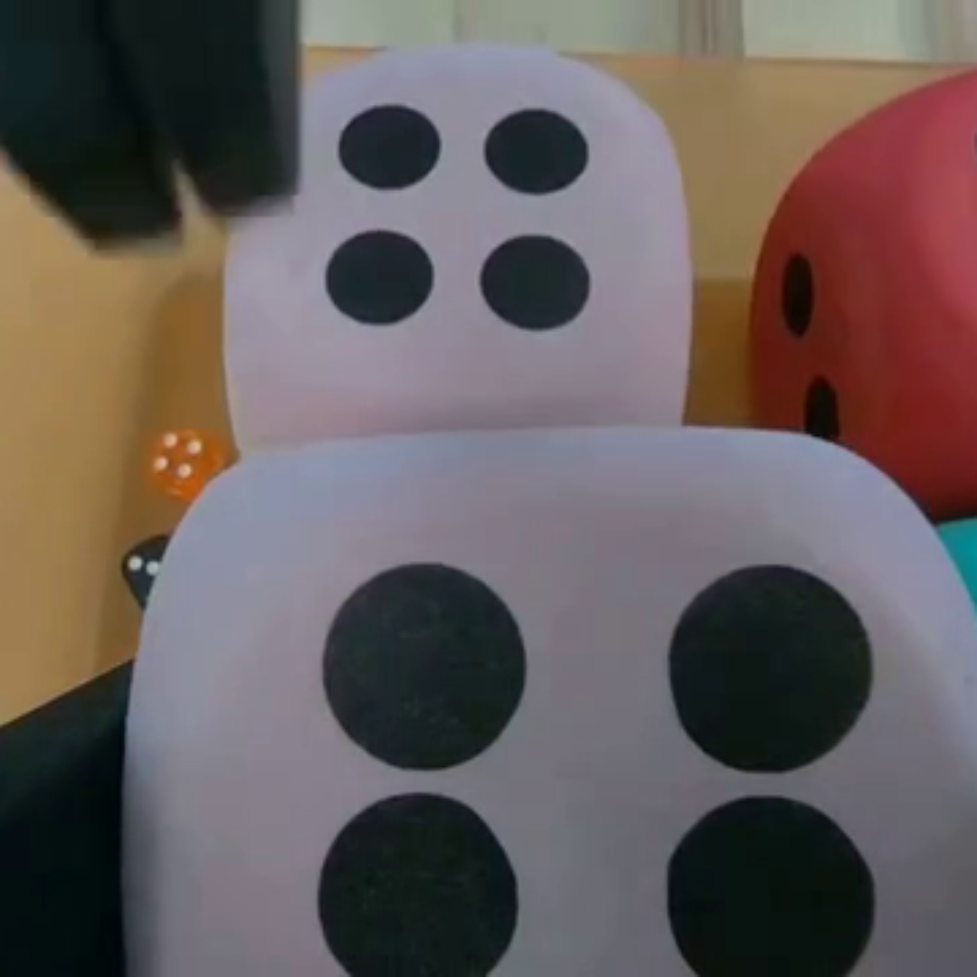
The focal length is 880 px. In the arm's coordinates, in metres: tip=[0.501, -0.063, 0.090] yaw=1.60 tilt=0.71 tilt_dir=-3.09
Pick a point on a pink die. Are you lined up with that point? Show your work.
Pink die: at (560, 734)
Where the gripper would land, going straight down: (551, 650)
Offset right in the picture ≈ -0.001 m
Offset up in the picture ≈ -0.014 m
Picture right, in the arm's axes = (cos(yaw), sin(yaw)) = (cos(1.60), sin(1.60)) = (-0.029, 1.000)
Picture up, in the arm's axes = (-sin(yaw), cos(yaw)) = (-1.000, -0.029)
Move = offset right × picture right + offset up × picture up = -0.001 × (-0.029, 1.000) + (-0.014) × (-1.000, -0.029) = (0.014, -0.001) m
Target = tip + move = (0.501, -0.063) + (0.014, -0.001) = (0.515, -0.064) m
Length of the move = √(0.014² + (-0.001)²) = 0.014 m
Lined up (within 0.02 m)? 0.014 < 0.02, so yes
